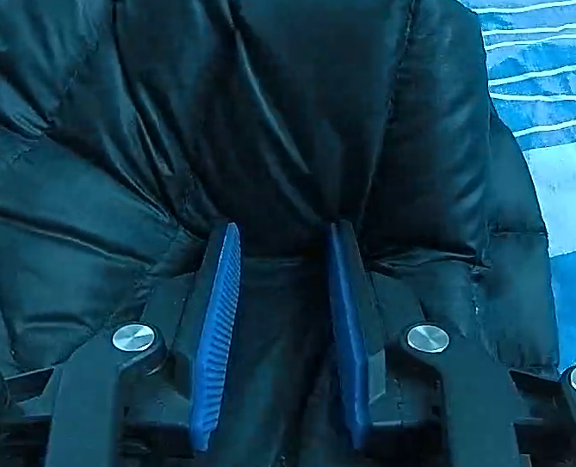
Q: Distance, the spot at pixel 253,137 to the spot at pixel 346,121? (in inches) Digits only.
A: 0.8
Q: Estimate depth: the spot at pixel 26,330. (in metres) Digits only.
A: 0.103
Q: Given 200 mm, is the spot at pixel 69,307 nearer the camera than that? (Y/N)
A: Y
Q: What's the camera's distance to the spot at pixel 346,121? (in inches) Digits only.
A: 4.4
